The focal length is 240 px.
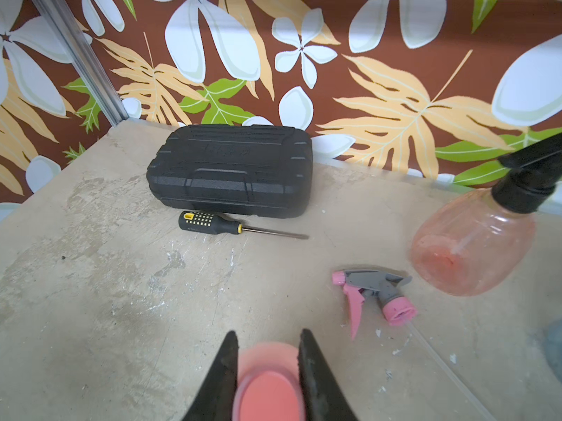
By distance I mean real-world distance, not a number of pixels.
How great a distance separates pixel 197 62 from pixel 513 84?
461 mm

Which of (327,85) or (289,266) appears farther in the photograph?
(327,85)

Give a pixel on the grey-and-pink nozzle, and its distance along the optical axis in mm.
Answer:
[374,291], 282 mm

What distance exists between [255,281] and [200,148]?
20.7 centimetres

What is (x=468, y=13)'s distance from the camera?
269mm

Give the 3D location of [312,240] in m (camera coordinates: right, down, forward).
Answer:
(0.043, 0.040, 0.340)

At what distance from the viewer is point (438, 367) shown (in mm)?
250

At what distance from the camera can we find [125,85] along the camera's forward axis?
0.527m

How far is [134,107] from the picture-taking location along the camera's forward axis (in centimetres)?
56.7

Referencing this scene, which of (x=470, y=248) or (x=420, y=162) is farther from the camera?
(x=420, y=162)

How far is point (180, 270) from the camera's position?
32.0cm

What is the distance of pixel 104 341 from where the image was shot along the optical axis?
0.887ft

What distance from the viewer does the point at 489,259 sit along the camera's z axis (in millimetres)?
239

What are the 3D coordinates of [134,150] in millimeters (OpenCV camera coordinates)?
(-313, -119, 484)

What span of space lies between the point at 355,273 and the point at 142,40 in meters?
0.529

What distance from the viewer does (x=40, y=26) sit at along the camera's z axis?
0.422 metres

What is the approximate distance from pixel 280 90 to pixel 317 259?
273 mm

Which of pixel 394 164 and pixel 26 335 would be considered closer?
pixel 26 335
